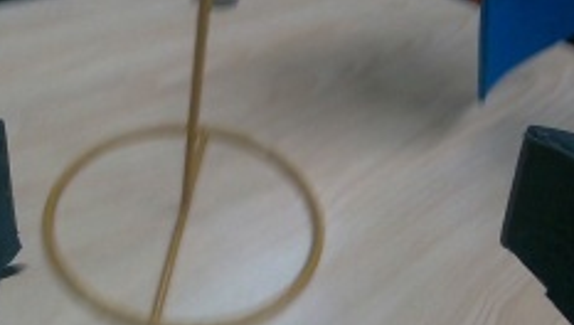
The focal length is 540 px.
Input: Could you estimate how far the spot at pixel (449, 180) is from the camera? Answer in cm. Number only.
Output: 37.7
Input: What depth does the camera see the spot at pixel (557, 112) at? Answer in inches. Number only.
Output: 18.4
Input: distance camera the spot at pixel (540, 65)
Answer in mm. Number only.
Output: 531
